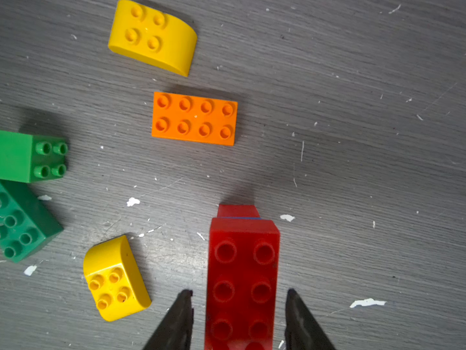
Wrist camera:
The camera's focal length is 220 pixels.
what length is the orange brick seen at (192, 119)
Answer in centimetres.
6.0

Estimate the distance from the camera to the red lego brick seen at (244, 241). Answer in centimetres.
8.8

